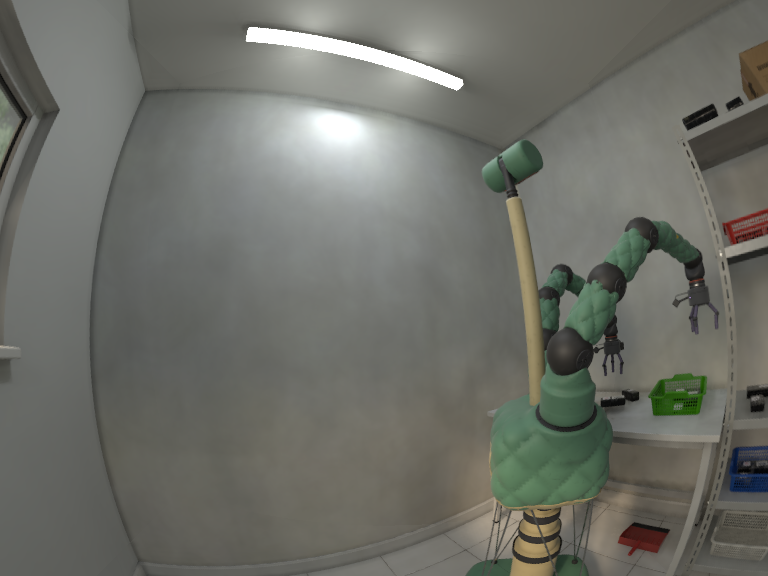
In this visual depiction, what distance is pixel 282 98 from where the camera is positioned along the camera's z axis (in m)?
1.434

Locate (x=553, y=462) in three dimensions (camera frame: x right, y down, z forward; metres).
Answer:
(0.411, 0.423, 0.568)

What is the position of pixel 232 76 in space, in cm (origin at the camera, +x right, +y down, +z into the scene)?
(-82.3, -114.9, 121.6)

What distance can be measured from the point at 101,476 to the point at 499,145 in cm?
318.4

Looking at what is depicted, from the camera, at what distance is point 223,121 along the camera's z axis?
127.1 cm

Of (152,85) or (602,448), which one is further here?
(152,85)

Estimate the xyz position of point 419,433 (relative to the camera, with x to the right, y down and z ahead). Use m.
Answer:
(0.181, 0.740, 1.412)

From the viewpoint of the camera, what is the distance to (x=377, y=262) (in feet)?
4.889

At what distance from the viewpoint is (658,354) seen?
3.562 ft

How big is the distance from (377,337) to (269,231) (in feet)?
2.313

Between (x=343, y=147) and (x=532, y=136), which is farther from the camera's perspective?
(x=532, y=136)

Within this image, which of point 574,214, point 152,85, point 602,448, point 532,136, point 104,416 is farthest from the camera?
point 532,136

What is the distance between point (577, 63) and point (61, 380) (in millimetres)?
2856

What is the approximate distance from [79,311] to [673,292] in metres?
2.708

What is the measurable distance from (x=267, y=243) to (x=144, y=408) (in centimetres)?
92.8

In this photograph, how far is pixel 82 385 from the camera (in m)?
0.743

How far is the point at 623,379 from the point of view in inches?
49.93

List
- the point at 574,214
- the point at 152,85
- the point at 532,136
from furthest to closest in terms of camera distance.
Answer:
the point at 532,136
the point at 574,214
the point at 152,85

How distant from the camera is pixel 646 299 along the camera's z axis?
117.5 centimetres

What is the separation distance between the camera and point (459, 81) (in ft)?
4.533

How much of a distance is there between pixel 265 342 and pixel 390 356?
58.7cm

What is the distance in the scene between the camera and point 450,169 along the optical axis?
183.3 cm

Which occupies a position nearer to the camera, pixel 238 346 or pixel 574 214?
pixel 238 346
